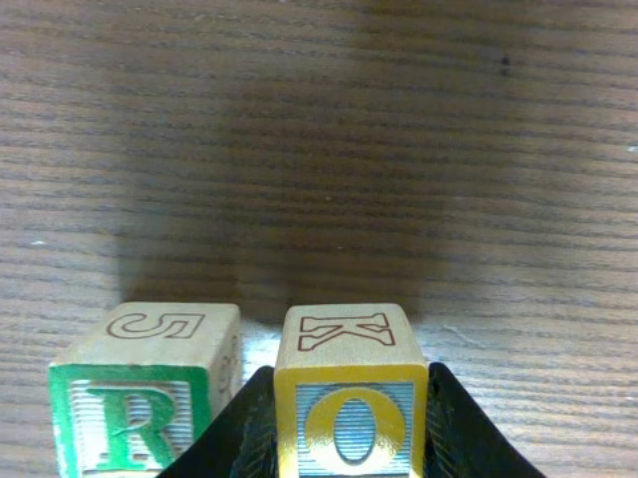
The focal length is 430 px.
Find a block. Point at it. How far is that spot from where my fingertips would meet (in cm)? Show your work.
Where the fingertips would meet: pixel (336, 392), depth ~ 9.5 cm
Block: pixel (351, 380), depth ~ 8.0 cm
Forward = object depth - fingertip depth = 8.0 - 9.5 = -1.5 cm
Right of the fingertips ~ 0.3 cm
Down from the fingertips ~ -0.7 cm
Straight-line distance = sqrt(forward**2 + right**2 + down**2) = sqrt((-1.5)**2 + 0.3**2 + (-0.7)**2) = 1.7 cm
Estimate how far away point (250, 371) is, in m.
0.114
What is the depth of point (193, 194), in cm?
10.2
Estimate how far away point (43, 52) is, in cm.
9.3
